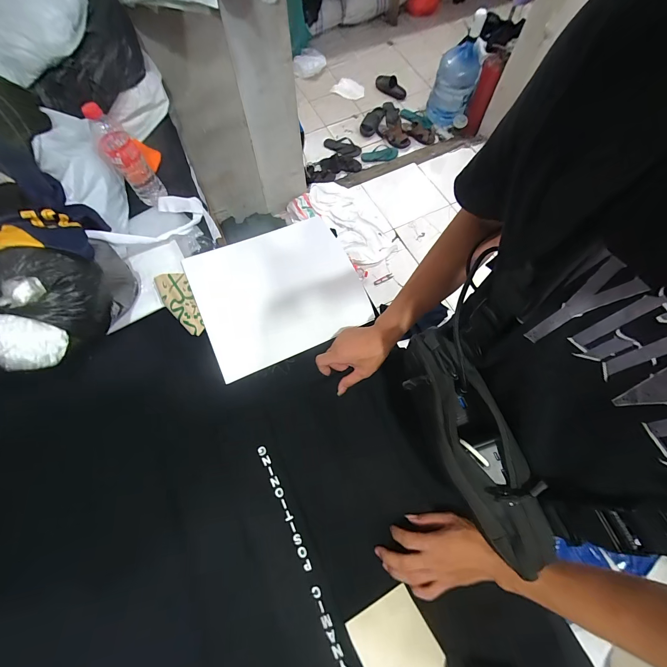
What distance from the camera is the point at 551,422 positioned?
0.836 feet

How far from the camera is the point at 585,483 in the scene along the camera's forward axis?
238 millimetres

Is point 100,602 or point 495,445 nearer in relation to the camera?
point 495,445

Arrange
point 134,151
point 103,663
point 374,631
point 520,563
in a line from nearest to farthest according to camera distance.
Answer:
point 520,563, point 374,631, point 103,663, point 134,151

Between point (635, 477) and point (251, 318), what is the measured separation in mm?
575

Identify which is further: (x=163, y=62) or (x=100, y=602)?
(x=163, y=62)

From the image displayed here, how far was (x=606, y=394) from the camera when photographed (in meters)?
0.21

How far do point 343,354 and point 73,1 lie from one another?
0.94m

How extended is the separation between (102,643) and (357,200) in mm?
1873

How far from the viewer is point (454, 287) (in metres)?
0.49

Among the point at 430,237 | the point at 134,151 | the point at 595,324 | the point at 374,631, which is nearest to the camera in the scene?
the point at 595,324

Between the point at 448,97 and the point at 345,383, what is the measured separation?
7.232 feet

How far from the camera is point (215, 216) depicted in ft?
4.76

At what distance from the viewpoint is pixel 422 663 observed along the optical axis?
42.2cm

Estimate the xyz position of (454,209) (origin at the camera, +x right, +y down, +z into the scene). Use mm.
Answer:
(672, -688, 1689)

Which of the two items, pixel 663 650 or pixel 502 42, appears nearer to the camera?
pixel 663 650

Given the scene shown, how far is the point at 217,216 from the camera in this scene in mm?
1462

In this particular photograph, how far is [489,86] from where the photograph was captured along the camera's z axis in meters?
1.83

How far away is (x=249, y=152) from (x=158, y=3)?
0.66m

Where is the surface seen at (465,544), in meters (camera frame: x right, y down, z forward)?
(0.188, 0.302, 0.435)

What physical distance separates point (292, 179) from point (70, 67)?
3.326 feet

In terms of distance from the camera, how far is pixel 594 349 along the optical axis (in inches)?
7.96

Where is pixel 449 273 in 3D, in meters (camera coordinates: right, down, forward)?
(0.181, -0.093, 0.474)
